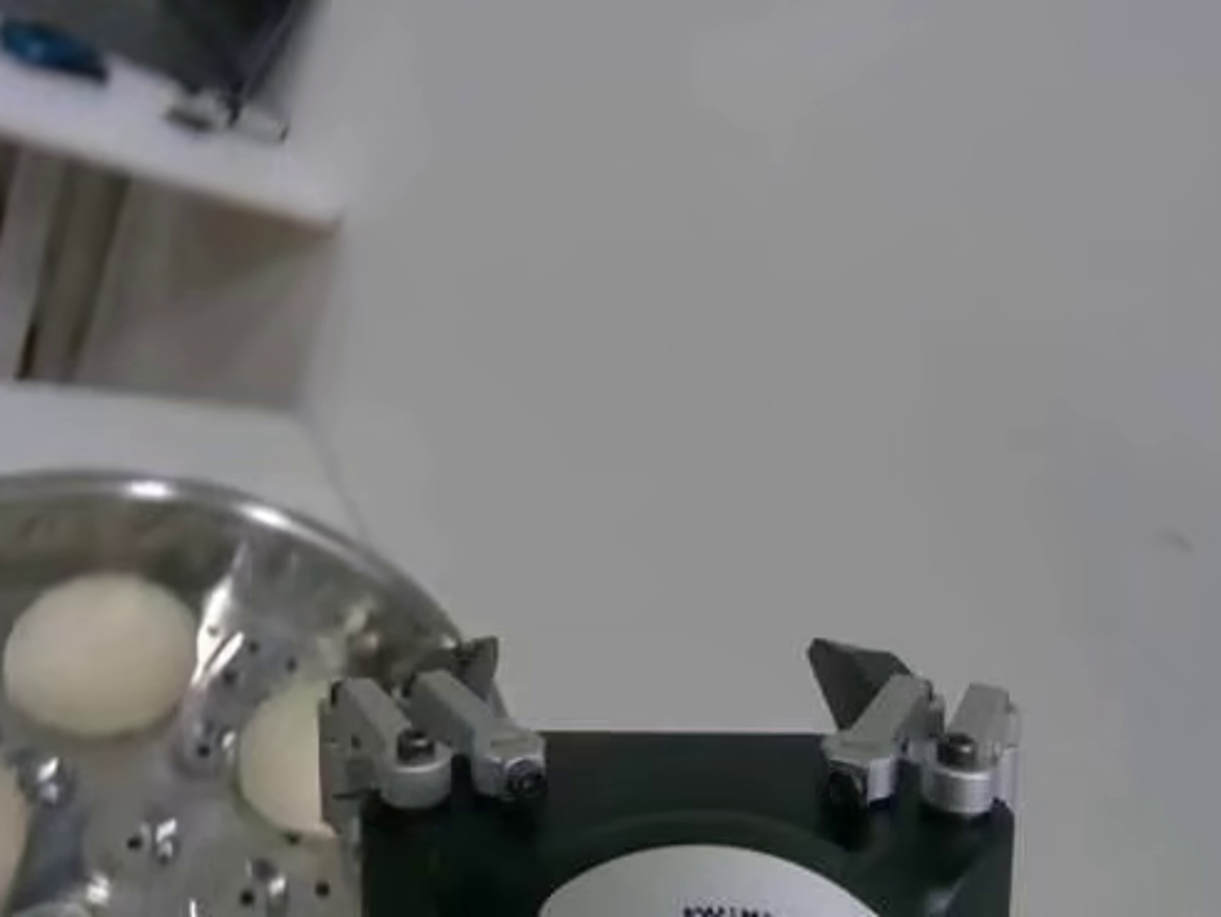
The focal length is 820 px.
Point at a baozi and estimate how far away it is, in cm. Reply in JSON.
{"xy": [98, 654], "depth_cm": 35.9}
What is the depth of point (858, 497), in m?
0.44
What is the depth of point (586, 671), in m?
0.58
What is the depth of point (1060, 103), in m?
0.38
